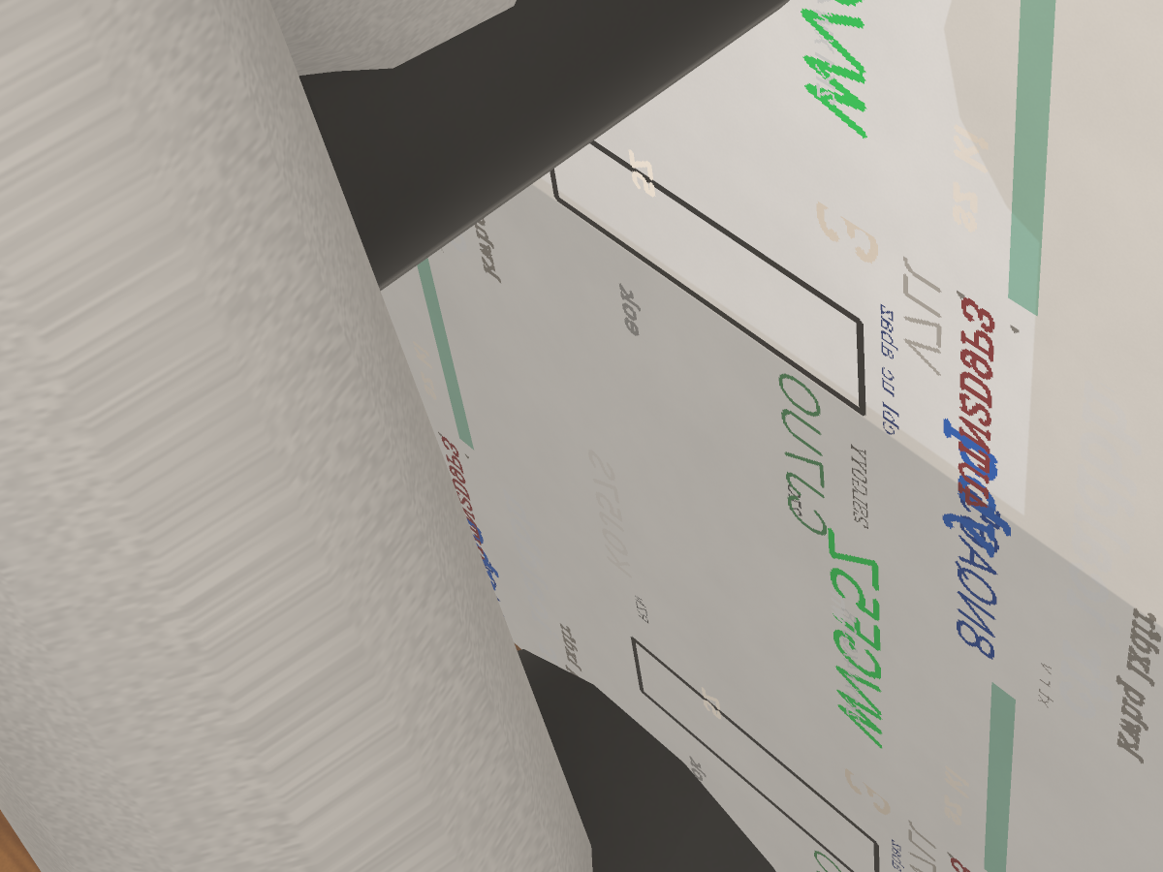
| nearer the camera, the spot at (1062,165) or the spot at (806,871) | The spot at (1062,165) |
| the spot at (338,36) z distance from camera | 10.5 inches |
| the spot at (493,574) depth | 46.7 inches |
| the spot at (435,840) range from camera | 10.3 inches |
| the spot at (877,121) observed depth | 25.9 inches |
| depth of the spot at (183,659) | 9.0 inches |
| the spot at (806,871) ↔ the spot at (1062,165) distance | 22.1 inches |
